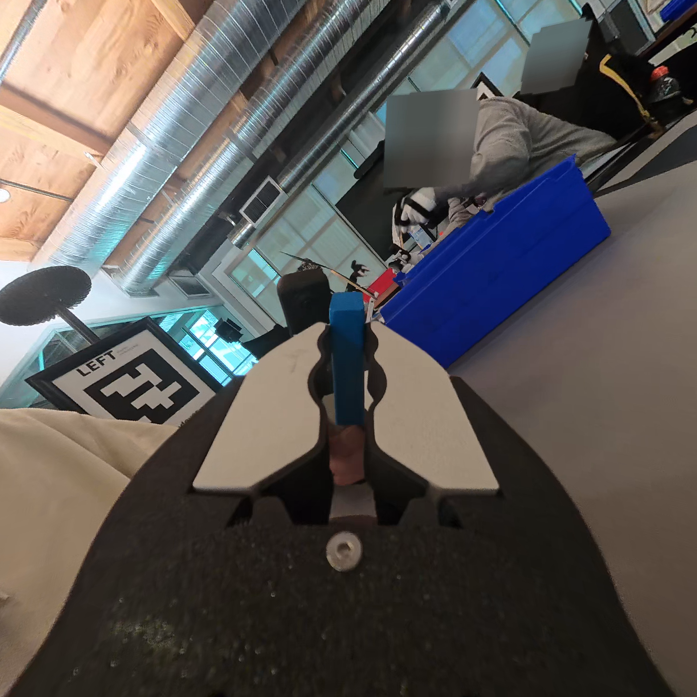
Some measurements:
what is distance of the blue bin at x=497, y=275 to the camera
No need to be exact.
=> 36 centimeters
what is distance of the grey table at x=603, y=377 to the camera
No need to be exact.
=> 20 centimeters
what is distance of the blue rectangular block at x=347, y=362 to the camera
No need to be exact.
=> 13 centimeters
what is distance of the surface at x=99, y=146 to the camera
No need to be exact.
=> 250 centimeters
what is distance of the surface at x=425, y=365 to the camera
No need to be exact.
=> 10 centimeters
